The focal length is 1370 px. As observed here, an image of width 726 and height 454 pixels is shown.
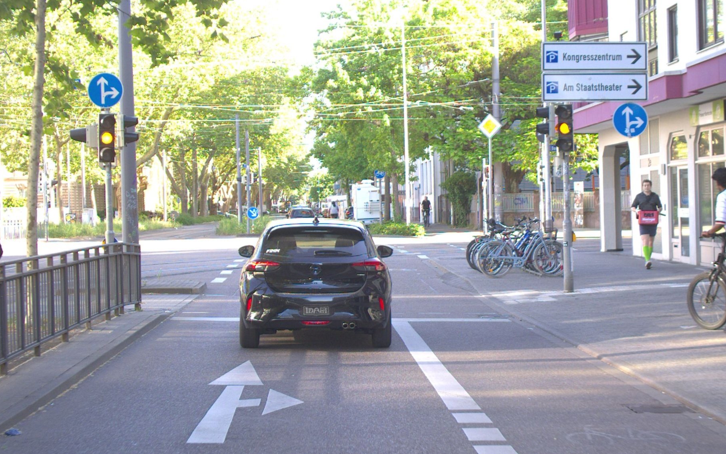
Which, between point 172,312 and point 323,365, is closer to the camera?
point 323,365

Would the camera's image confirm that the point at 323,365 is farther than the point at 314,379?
Yes

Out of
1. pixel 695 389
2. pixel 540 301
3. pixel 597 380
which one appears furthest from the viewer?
pixel 540 301

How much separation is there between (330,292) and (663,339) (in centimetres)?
416

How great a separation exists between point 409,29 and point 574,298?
167ft

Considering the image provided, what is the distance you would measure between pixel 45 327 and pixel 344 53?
55029 millimetres

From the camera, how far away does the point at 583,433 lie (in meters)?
9.61

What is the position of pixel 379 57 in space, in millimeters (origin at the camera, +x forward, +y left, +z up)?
(67267, -793, 8244)

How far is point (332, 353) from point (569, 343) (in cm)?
310

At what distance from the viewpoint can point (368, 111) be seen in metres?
66.9

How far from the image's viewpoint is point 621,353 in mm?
14703

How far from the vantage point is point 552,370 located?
13.5m

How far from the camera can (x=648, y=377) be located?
12.6 meters

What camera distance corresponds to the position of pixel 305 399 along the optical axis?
1133 centimetres

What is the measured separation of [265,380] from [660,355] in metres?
4.40

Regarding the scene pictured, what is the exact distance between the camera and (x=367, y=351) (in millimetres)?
15444

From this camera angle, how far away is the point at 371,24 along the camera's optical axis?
2705 inches

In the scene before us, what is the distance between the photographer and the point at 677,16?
3101 centimetres

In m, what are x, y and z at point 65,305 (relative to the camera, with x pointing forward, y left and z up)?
(14.24, 3.09, -0.81)

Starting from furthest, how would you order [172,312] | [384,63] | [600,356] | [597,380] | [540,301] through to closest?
[384,63] → [540,301] → [172,312] → [600,356] → [597,380]

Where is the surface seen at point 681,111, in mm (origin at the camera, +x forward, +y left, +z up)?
(29515, -6870, 2478)

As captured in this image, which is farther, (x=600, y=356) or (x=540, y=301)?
(x=540, y=301)

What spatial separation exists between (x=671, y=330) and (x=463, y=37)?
50.3 meters
